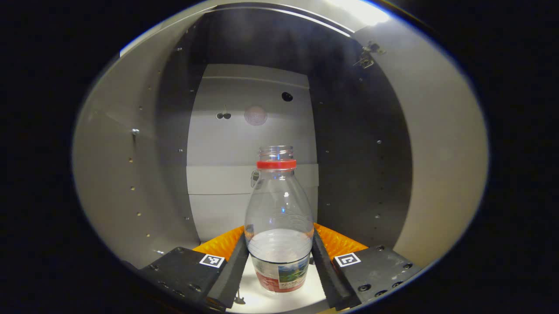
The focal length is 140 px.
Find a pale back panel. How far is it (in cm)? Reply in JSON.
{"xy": [249, 139], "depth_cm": 34.0}
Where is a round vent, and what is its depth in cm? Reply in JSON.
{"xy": [256, 114], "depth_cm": 35.2}
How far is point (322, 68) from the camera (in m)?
0.331
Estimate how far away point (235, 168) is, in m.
0.311
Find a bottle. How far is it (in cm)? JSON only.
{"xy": [279, 226], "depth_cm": 9.2}
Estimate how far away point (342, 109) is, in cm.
28.9
